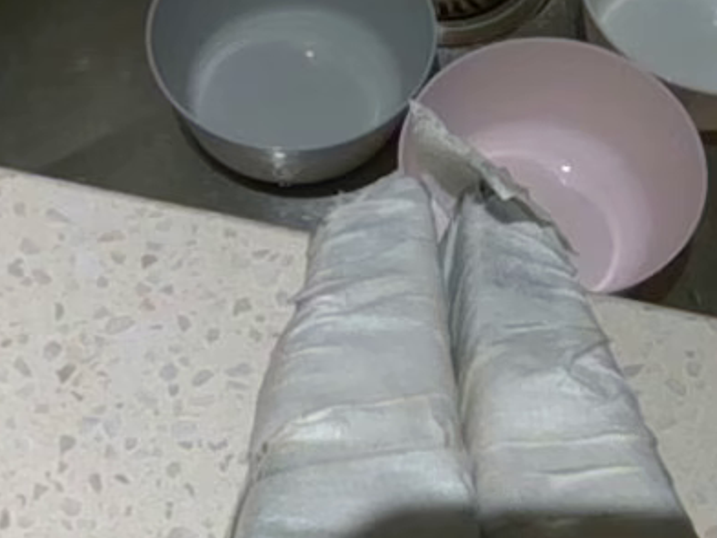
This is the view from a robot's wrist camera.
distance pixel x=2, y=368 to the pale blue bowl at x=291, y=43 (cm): 33.7
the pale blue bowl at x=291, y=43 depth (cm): 53.2
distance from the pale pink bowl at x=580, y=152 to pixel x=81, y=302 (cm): 31.0
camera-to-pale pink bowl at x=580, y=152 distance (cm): 49.3
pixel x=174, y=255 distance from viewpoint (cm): 23.0
